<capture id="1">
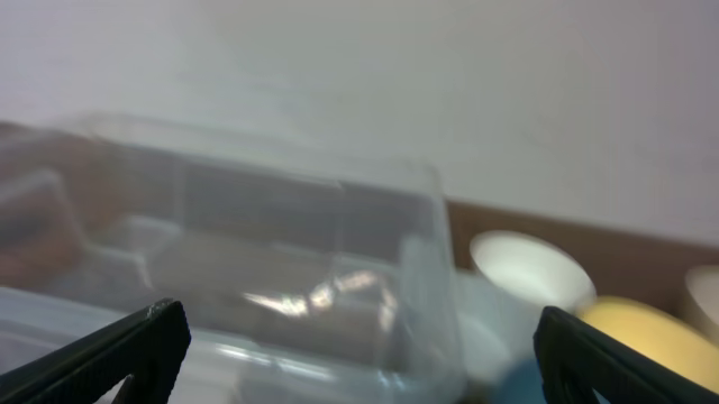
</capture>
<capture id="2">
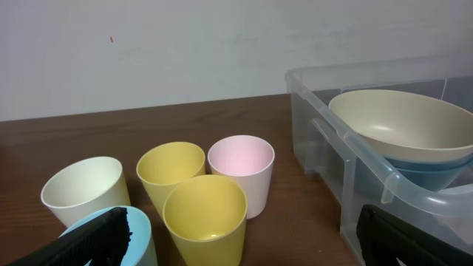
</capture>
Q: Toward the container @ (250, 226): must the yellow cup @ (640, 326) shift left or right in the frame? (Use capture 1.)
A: Left.
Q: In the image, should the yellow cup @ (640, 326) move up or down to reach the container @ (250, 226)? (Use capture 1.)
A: Up.
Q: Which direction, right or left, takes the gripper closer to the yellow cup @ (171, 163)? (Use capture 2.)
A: Left.
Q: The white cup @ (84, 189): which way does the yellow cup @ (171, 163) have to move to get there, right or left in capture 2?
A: Left.
